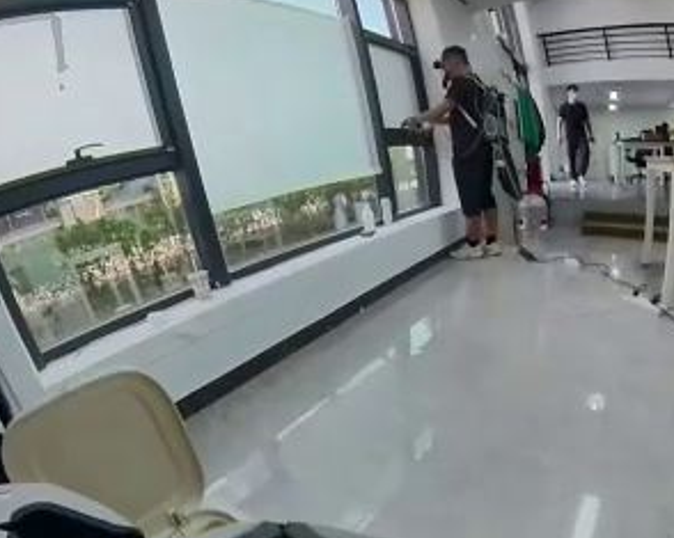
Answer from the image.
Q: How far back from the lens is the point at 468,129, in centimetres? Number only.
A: 262.0
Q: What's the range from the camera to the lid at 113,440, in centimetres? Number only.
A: 26.8
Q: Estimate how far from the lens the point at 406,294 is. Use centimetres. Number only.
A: 228.3
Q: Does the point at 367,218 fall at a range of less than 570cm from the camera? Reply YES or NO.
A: YES
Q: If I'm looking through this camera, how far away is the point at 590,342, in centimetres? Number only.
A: 134.4
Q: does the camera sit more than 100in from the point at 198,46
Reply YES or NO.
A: NO
